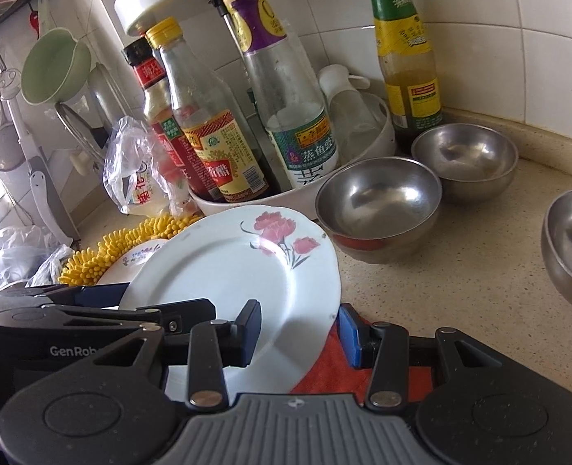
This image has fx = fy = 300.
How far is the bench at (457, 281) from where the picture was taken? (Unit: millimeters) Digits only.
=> 233
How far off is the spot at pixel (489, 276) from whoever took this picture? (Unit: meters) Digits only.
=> 0.222
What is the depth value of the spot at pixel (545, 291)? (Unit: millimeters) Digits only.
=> 185
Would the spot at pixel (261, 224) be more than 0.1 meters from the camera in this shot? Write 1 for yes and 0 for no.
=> 1
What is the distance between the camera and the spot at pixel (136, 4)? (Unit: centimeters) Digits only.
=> 20.5
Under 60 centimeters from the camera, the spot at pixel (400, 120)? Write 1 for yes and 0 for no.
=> 1
